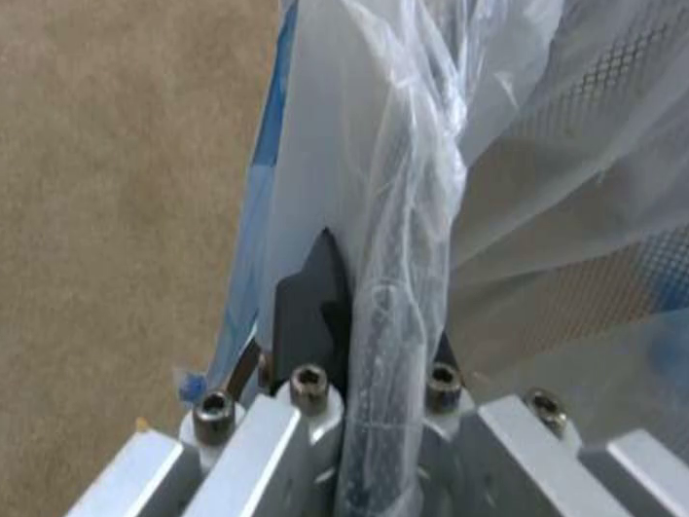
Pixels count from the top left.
farther one between pixel (196, 243) and pixel (26, 356):
pixel (196, 243)
distance from pixel (26, 356) to pixel (105, 209):
16.2 cm
estimated depth of pixel (44, 297):
48.0 cm
foreground pick, pixel (283, 191) vs pixel (150, 277):
pixel (283, 191)
pixel (44, 297) to pixel (196, 243) dist:
18.0 cm
